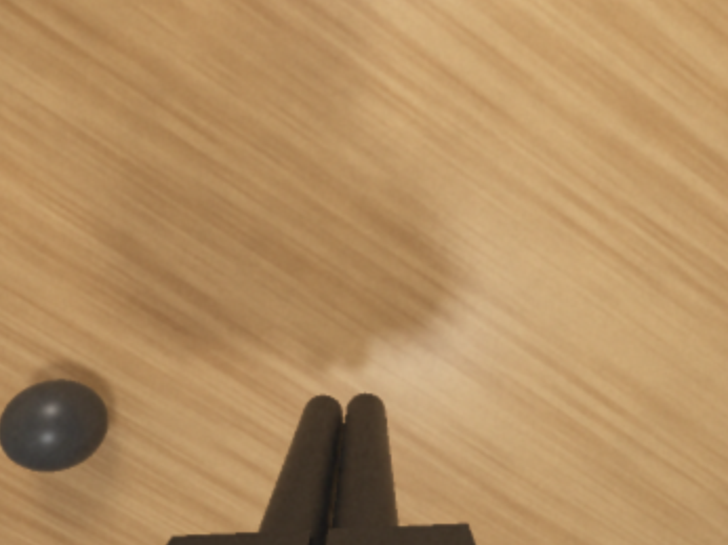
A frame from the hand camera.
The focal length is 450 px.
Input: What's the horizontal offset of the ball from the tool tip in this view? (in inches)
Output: 5 left
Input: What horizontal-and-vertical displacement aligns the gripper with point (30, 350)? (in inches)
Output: 6 left and 0 up
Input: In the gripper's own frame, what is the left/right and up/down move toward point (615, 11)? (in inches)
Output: 4 right and 6 up
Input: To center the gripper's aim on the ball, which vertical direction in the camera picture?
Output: down
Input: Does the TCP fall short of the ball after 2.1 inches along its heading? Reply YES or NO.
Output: NO.
